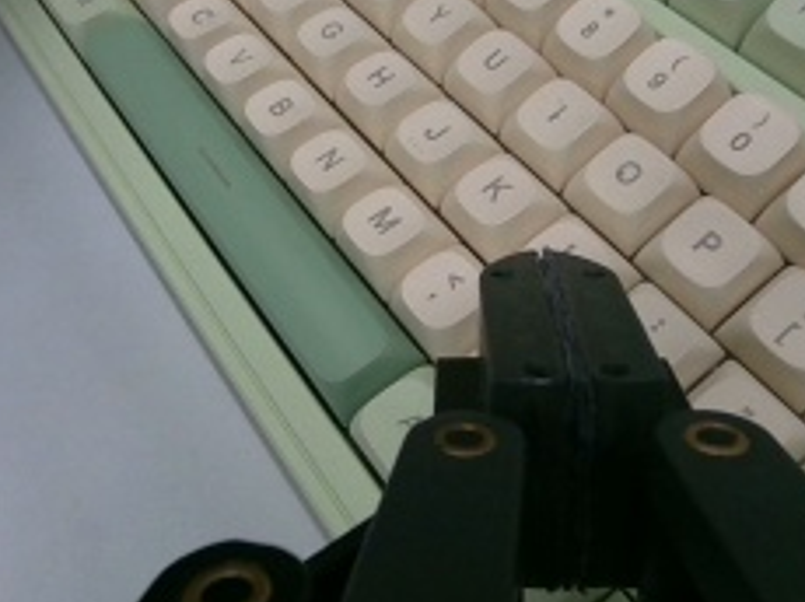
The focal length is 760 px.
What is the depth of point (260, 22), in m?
0.177
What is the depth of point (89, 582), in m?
0.143
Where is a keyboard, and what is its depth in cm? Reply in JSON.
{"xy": [411, 61], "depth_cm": 16.5}
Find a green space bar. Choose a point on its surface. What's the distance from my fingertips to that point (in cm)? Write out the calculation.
Where the fingertips would meet: pixel (534, 324), depth: about 11.2 cm
Green space bar: pixel (348, 344), depth: about 13.0 cm
Forward = object depth - fingertip depth = 13.0 - 11.2 = 1.8 cm
Right of the fingertips: about -3.0 cm
Down from the fingertips: about 0.5 cm
Straight-line distance = sqrt(forward^2 + right^2 + down^2) = sqrt(1.8^2 + (-3.0)^2 + 0.5^2) = 3.5 cm
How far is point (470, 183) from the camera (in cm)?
14.0
